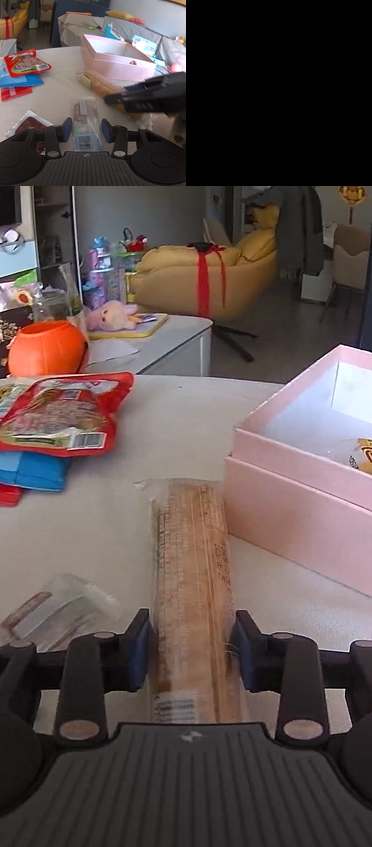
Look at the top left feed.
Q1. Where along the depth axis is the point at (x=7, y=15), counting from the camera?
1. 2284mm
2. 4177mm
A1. 1.

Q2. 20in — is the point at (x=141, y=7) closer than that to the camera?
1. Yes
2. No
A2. 2.

